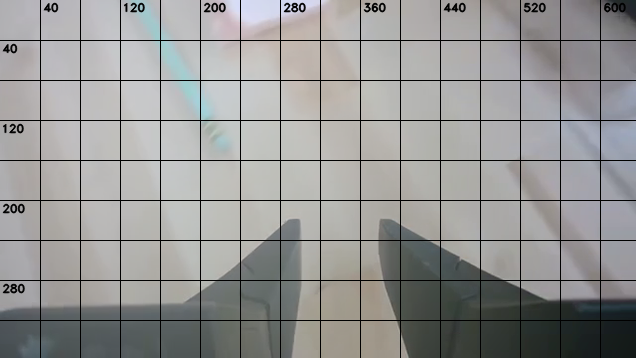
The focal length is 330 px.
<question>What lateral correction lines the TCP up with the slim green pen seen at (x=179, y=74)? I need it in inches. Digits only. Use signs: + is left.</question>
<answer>+3.7</answer>
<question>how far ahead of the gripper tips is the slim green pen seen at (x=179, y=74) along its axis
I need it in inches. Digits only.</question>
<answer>4.3</answer>
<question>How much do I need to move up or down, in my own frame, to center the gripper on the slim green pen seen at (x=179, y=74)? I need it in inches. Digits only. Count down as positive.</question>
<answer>-1.8</answer>
